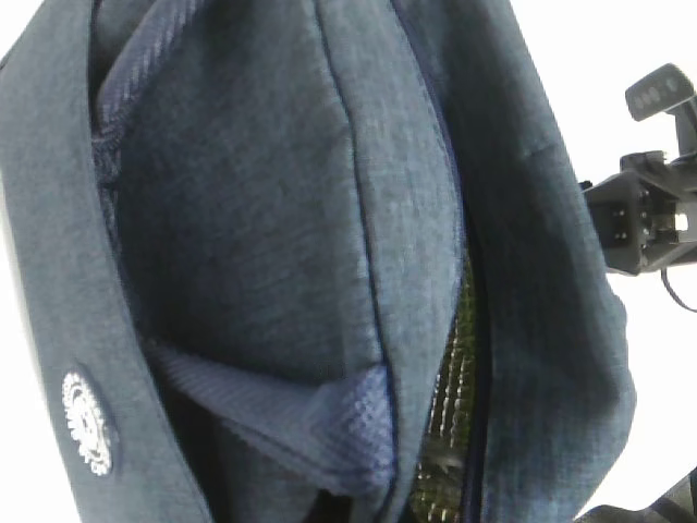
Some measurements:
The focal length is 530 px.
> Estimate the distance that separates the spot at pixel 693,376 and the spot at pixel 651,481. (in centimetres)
11 centimetres
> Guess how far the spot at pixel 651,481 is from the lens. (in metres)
0.39 metres
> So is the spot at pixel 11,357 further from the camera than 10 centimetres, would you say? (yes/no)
yes
